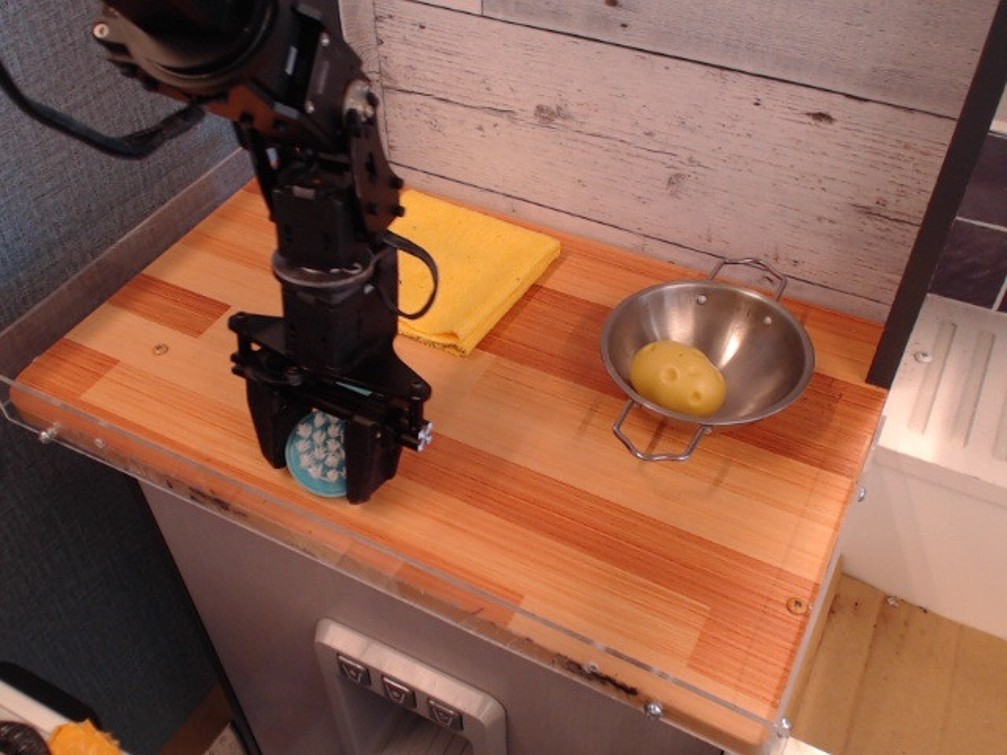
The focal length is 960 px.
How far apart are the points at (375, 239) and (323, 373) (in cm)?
6.3
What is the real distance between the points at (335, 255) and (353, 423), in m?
0.074
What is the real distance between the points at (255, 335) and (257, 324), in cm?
0.9
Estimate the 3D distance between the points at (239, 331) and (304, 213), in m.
0.084
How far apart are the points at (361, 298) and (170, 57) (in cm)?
14.2
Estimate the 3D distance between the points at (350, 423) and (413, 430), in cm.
2.6
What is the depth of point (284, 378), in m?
0.419
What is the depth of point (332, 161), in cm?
37.4
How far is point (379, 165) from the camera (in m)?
0.355
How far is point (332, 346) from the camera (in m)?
0.383
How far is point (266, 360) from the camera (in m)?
0.419
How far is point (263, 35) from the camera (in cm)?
25.6
